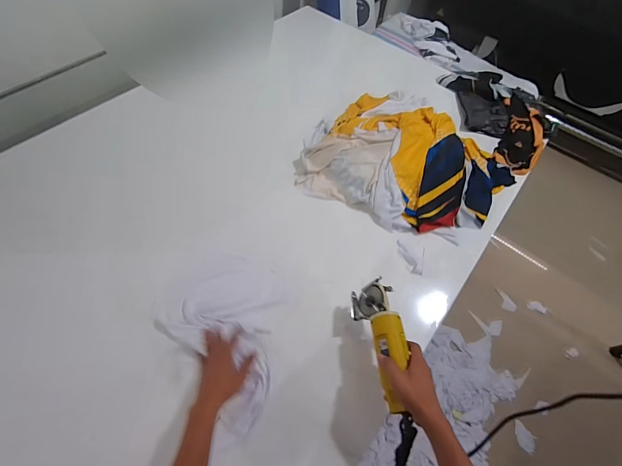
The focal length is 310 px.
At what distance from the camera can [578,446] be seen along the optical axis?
54.01 inches

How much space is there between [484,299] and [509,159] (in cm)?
99.2

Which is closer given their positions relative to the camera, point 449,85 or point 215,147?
point 449,85

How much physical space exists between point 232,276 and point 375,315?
13.65 inches

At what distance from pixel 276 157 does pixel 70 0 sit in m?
1.129

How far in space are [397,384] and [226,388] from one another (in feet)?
1.033

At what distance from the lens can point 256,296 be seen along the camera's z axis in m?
0.722

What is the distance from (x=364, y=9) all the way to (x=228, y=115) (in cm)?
99.4

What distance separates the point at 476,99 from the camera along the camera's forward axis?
114.7 centimetres

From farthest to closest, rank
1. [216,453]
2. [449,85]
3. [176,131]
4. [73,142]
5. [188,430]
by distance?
[176,131] → [449,85] → [73,142] → [216,453] → [188,430]

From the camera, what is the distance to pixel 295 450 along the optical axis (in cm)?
58.2

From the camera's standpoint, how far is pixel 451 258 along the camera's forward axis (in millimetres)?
825

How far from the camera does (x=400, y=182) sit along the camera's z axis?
853 millimetres

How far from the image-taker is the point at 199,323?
0.677 m

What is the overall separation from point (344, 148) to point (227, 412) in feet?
2.392

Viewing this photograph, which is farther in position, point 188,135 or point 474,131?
point 188,135

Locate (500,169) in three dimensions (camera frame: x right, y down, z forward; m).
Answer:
(0.615, -0.206, 1.003)

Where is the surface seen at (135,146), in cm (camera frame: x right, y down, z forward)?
(-69.2, -34.3, 122.1)

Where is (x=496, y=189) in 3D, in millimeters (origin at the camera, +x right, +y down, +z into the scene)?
(568, -134, 948)

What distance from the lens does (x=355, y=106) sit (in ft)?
3.555

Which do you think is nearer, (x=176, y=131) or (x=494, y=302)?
(x=176, y=131)

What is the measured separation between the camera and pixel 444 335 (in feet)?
5.166

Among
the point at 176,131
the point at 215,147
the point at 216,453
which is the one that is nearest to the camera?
the point at 216,453
